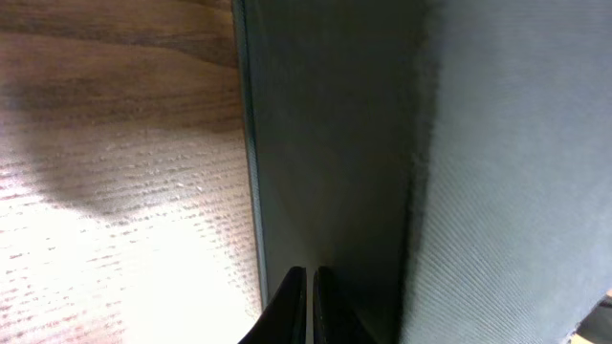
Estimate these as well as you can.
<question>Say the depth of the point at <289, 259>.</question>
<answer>It's about 11 centimeters away.</answer>
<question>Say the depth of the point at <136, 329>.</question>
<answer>It's about 13 centimeters away.</answer>
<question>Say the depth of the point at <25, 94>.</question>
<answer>It's about 9 centimeters away.</answer>
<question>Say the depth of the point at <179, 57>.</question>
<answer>It's about 10 centimeters away.</answer>
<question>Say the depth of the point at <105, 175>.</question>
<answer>It's about 10 centimeters away.</answer>
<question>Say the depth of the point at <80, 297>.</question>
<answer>It's about 11 centimeters away.</answer>
